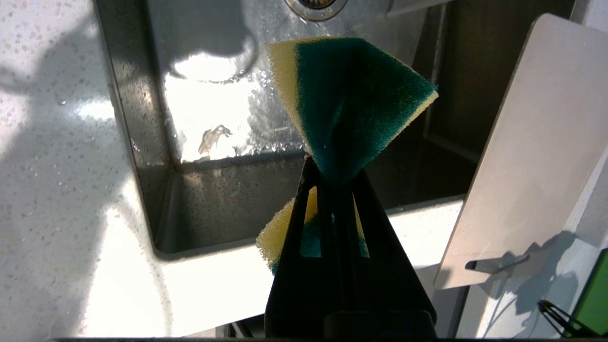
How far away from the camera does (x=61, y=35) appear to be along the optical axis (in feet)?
0.681

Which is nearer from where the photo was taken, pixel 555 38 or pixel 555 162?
pixel 555 38

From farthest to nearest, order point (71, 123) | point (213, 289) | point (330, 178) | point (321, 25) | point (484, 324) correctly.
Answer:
point (484, 324) → point (321, 25) → point (213, 289) → point (71, 123) → point (330, 178)

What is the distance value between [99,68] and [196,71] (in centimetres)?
22.8

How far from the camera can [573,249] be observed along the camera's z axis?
22.96 inches

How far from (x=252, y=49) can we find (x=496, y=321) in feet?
2.163

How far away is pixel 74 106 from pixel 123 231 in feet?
0.365

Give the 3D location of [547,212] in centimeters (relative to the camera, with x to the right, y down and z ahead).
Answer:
(37.6, 5.5, 46.1)

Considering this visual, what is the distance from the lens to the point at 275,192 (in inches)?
16.90

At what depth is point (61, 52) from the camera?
210 millimetres

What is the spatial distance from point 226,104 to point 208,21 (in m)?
0.116

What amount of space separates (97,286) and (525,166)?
51.4 centimetres

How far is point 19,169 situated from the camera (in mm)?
229

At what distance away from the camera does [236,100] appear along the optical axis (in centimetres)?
47.3

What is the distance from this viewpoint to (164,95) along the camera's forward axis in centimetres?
43.0

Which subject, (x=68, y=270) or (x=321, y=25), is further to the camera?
(x=321, y=25)

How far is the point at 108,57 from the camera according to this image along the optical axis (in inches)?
9.03

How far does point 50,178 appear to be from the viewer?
0.778ft

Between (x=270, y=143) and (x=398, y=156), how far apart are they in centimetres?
23.0

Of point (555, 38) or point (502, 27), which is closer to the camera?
point (555, 38)

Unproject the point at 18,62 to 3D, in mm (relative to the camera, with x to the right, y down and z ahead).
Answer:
(-188, -76, 204)

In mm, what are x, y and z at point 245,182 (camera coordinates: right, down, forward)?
(-81, 8, 451)

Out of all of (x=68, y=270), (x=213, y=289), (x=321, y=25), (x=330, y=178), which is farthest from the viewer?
(x=321, y=25)
